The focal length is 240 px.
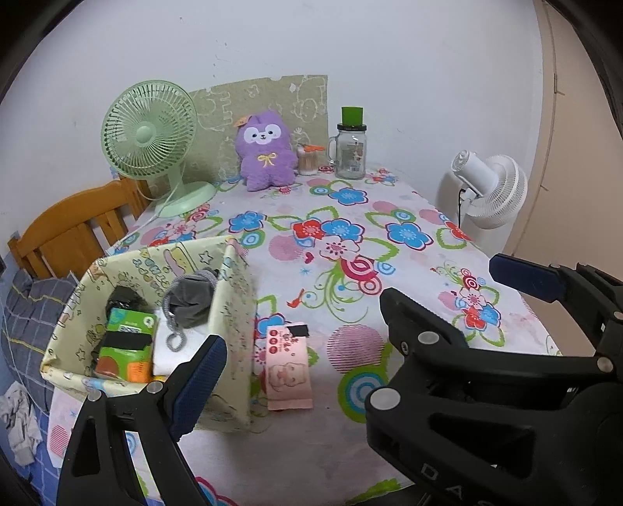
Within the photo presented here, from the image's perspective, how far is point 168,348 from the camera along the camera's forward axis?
0.170 meters

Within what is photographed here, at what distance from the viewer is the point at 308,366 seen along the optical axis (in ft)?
0.684

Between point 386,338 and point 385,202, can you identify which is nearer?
point 386,338

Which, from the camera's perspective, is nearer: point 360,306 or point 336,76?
point 360,306

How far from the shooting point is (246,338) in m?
0.200

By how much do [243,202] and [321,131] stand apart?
1.065 feet

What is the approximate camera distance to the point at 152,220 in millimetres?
474

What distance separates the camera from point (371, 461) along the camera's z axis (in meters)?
0.144

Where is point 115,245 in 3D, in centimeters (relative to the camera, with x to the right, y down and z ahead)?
(-44.0, -5.9, 39.4)

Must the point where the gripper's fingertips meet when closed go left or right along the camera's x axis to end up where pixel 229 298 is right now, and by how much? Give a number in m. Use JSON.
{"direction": "left", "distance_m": 0.062}

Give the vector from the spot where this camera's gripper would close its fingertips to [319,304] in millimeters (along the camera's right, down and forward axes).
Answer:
(7, 3, 142)

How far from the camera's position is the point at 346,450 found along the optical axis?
0.504 ft

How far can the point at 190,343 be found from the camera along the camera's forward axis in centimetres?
17.6

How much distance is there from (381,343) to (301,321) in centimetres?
8.8

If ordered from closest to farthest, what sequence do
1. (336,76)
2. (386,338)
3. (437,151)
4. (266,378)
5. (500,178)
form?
(266,378), (386,338), (336,76), (500,178), (437,151)

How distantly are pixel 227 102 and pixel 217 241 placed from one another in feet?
1.712

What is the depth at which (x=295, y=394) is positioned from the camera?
0.620ft

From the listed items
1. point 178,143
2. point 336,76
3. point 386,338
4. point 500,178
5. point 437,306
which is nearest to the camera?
point 386,338

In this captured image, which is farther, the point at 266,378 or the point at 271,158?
the point at 271,158

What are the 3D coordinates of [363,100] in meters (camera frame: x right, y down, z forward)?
(0.144, -0.495, 0.550)

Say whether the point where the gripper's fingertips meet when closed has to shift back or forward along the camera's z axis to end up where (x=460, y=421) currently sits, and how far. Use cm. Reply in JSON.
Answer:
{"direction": "back", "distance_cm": 9.3}

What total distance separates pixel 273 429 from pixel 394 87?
2.688 feet

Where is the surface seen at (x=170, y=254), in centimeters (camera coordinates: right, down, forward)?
(-14.3, -1.8, 20.8)

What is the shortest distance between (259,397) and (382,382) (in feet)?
0.373

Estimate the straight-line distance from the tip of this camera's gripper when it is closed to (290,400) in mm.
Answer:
96

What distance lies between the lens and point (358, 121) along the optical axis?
0.475 m

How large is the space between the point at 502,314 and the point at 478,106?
2.741 ft
